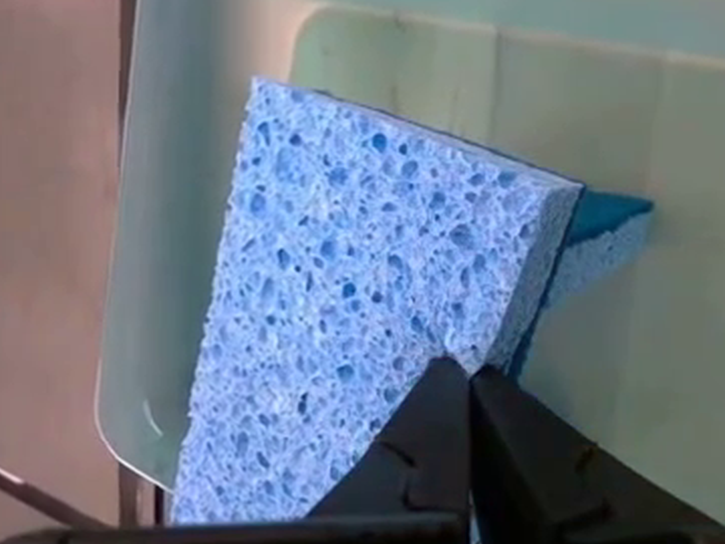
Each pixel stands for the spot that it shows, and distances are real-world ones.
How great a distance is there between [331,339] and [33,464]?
220.1 centimetres

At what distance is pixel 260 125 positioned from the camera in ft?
0.41

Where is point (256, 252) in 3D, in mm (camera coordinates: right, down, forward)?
(-20, -4, 129)

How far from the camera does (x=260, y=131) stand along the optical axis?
0.13m

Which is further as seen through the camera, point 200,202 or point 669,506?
point 200,202

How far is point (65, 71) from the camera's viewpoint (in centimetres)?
173.6

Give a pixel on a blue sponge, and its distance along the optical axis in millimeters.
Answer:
(351, 315), 117 millimeters

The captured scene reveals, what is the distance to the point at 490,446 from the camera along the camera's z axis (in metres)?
0.08

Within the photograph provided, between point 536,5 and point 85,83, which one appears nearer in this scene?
point 536,5

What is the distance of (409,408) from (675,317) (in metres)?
0.14

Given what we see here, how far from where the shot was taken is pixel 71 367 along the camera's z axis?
1855 mm

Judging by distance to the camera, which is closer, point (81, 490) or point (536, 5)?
point (536, 5)

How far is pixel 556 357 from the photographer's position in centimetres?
22.0

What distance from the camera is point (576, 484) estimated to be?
0.211 ft

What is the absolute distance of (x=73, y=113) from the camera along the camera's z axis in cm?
173.4

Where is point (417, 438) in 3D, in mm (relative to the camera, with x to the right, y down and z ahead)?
(7, 19, 76)

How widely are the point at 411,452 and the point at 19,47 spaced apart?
208.3 cm

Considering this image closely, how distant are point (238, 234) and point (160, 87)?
11.4 centimetres
